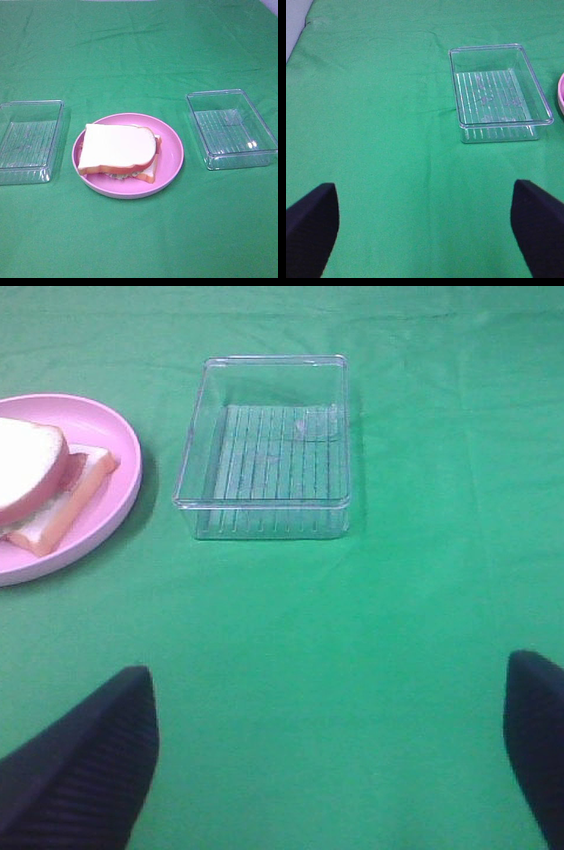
required lateral move for the sandwich located at (11, 480): left
depth to the sandwich located at (11, 480): 18 in
